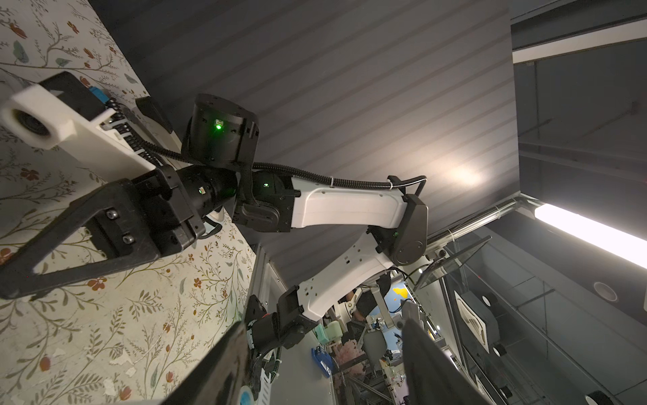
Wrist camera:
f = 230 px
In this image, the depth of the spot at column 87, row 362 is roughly 0.22 m.
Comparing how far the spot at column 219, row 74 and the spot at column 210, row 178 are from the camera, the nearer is the spot at column 210, row 178.
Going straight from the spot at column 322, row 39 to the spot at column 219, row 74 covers 0.28 m.
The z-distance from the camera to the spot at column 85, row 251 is 0.26 m.
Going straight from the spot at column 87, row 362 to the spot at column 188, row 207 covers 0.18 m.
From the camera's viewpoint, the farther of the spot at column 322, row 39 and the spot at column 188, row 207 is the spot at column 322, row 39.
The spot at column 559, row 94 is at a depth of 1.93 m.
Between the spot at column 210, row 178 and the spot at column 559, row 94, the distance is 2.84 m.
